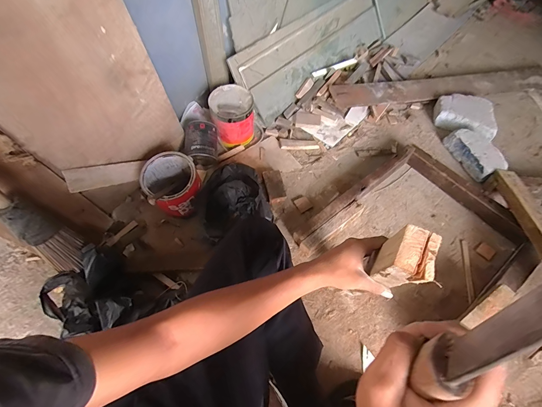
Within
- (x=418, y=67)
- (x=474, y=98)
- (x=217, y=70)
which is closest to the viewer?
(x=217, y=70)

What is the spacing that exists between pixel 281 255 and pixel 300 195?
0.411m

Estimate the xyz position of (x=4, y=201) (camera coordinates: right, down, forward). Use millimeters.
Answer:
(-548, -4, 568)

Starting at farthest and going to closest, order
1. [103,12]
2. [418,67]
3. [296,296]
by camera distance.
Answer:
[418,67] → [103,12] → [296,296]

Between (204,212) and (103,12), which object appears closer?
(103,12)

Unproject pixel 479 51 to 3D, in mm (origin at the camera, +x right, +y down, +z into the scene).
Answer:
(1021, -743, 1357)

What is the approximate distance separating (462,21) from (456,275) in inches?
58.87

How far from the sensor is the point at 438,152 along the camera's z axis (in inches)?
41.25

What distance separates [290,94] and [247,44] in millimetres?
242

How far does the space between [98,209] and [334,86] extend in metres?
0.985

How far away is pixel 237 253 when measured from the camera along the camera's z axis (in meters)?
0.523

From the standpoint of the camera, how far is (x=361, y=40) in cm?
131.7

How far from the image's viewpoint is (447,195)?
3.134 feet

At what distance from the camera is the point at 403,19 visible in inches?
58.57

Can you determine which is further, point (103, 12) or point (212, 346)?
point (103, 12)

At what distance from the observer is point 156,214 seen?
879 mm

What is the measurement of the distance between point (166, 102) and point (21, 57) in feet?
1.113

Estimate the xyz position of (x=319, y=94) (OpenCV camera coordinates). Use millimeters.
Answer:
(200, -451, 1146)

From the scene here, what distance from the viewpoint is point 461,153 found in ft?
3.282

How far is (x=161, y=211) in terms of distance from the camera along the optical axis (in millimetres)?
882

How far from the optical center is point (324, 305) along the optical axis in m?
0.759

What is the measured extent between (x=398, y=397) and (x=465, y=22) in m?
2.004

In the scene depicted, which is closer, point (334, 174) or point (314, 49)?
point (334, 174)
